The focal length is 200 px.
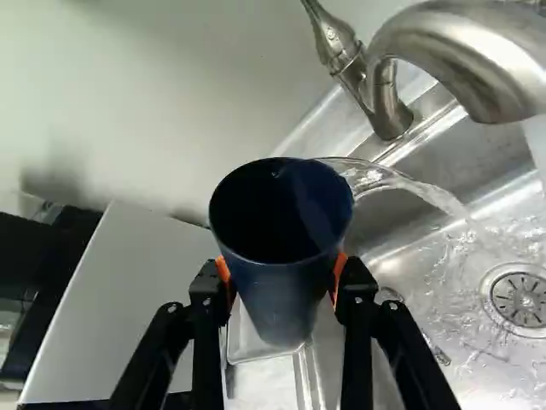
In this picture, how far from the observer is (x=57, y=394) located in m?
0.249

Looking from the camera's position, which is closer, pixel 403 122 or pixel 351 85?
pixel 351 85

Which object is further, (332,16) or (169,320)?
(332,16)

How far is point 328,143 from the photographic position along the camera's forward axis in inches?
16.87

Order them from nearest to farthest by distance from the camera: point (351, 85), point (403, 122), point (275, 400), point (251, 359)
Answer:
point (351, 85), point (403, 122), point (275, 400), point (251, 359)

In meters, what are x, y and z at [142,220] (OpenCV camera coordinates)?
(-0.309, 0.016, 0.449)

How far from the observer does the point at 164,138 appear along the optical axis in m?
0.415

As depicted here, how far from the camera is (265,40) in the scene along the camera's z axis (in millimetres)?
311

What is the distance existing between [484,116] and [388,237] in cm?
39.2

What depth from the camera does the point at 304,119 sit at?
0.405 meters

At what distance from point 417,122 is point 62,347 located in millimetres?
613

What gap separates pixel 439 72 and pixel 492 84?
0.090 ft

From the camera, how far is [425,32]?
11.5 centimetres

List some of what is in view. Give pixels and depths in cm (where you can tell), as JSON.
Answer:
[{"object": "dark blue cup", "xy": [286, 291]}, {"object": "sink", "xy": [486, 342], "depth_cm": 32.3}]

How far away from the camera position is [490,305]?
0.336 meters

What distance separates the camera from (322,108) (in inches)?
14.96

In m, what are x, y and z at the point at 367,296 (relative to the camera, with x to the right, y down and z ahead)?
(0.052, 0.051, 0.124)

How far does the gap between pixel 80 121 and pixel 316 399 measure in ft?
2.015
